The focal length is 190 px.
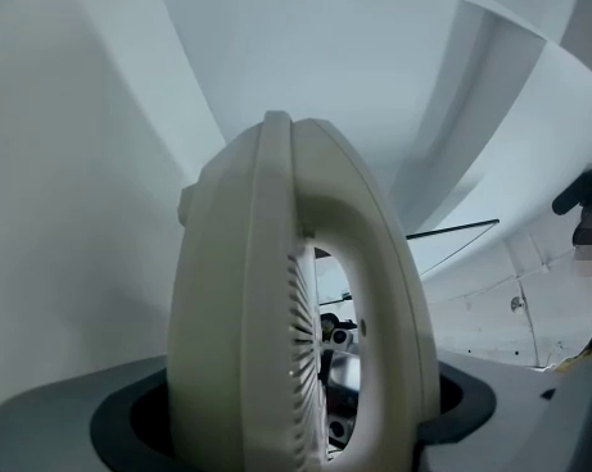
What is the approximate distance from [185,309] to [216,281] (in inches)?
0.63

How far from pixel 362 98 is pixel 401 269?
57.9cm

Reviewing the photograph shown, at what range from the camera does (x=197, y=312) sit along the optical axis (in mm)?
63

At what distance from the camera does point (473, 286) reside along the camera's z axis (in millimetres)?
1960

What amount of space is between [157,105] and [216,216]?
0.570 feet

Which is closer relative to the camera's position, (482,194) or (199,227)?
(199,227)

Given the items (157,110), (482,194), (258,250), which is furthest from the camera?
(482,194)

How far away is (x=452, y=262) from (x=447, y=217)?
6.228 ft

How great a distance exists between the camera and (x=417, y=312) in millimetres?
59

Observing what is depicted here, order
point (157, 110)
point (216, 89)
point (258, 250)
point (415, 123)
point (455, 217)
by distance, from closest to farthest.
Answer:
point (258, 250), point (157, 110), point (216, 89), point (415, 123), point (455, 217)

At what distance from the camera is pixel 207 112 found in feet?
0.885

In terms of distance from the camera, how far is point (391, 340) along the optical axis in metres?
0.060

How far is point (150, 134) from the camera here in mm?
146

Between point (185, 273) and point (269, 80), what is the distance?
51.3 centimetres

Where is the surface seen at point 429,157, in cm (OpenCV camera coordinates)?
(52.6, -32.9, 66.4)

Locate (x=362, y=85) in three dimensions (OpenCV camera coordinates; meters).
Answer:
(0.167, -0.400, 0.433)

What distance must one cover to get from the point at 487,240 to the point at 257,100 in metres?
2.228

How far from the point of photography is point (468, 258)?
1.974 m

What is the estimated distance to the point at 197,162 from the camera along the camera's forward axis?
9.07 inches

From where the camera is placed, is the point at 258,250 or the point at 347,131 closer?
the point at 258,250

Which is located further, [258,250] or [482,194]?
[482,194]

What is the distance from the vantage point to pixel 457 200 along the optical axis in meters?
0.683

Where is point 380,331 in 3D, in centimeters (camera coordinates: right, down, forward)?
(3.2, 3.6, 6.5)
